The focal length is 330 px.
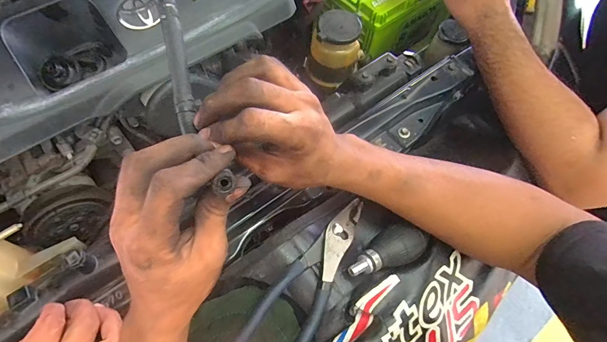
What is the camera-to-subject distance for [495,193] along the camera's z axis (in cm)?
33.6

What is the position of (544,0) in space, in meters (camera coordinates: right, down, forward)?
(0.437, -0.310, 0.615)

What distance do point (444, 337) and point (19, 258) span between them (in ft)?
1.661

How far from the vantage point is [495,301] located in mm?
433

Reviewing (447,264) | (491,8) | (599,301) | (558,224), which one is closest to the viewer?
(599,301)

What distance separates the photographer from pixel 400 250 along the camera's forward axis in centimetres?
35.1

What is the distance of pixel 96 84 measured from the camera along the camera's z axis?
42.2 centimetres

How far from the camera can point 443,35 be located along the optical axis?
0.558m

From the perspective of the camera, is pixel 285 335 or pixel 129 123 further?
pixel 129 123

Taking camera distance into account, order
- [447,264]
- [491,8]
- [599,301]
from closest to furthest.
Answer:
1. [599,301]
2. [447,264]
3. [491,8]

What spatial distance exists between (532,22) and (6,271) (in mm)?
863

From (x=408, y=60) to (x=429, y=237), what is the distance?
0.288 metres

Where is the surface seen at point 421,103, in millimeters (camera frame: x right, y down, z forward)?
(165, -95, 470)

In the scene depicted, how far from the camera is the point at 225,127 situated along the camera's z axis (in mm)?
226

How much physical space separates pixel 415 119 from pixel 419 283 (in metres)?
0.226

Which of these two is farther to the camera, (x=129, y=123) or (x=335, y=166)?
(x=129, y=123)

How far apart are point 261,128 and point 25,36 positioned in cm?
39.2

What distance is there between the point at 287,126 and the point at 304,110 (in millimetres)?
25

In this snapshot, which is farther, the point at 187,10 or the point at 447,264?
the point at 187,10

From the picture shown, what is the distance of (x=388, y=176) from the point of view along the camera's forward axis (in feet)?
1.052

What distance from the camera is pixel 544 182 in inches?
17.33

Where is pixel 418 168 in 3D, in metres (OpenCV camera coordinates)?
(0.113, -0.003, 0.336)

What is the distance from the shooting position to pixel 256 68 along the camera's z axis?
24.1cm
